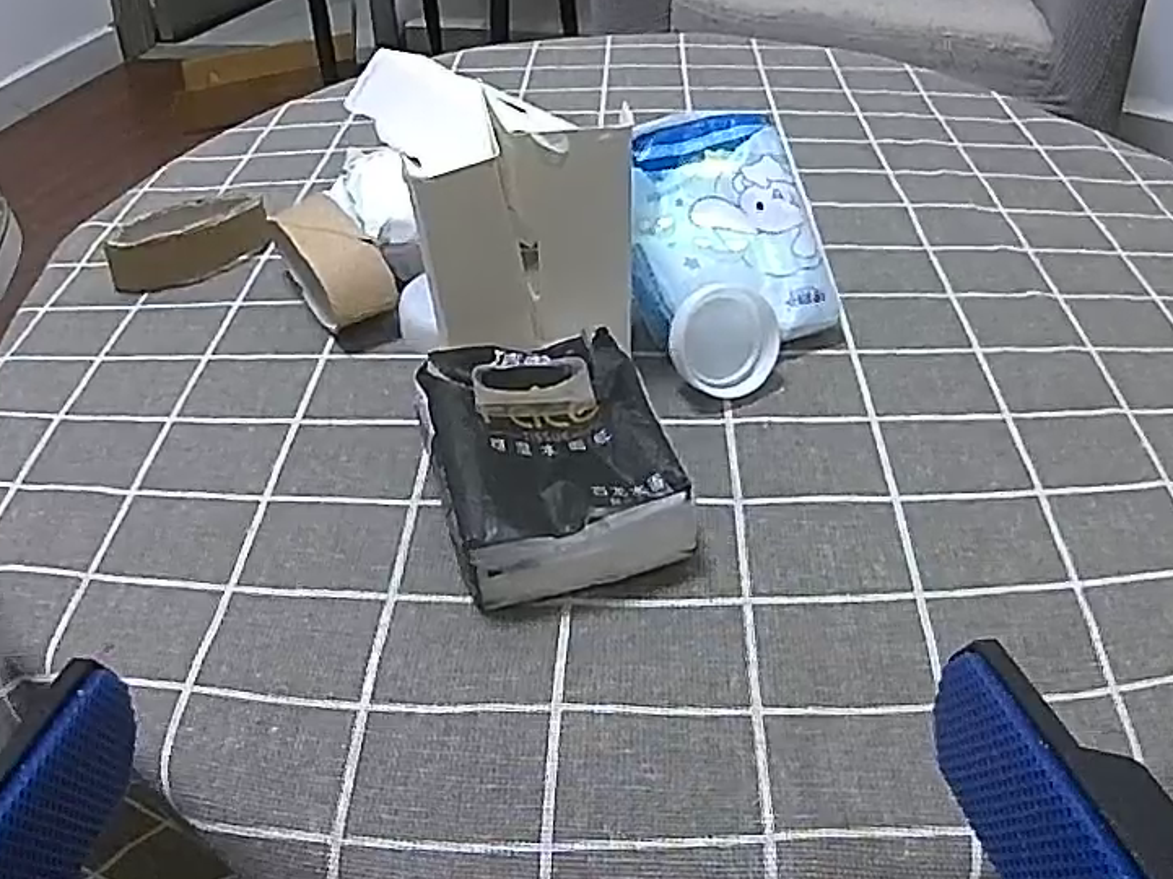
Numbering the items starting from the image's right edge, which gets number 1, the black packet at (558, 469) or the pale blue printed pack at (745, 209)? Return JSON.
=> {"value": "the pale blue printed pack"}
Suppose something hits the black packet at (558, 469) on the side next to the pale blue printed pack at (745, 209). Does the black packet at (558, 469) move left or right in the image? Return JSON.
=> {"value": "left"}
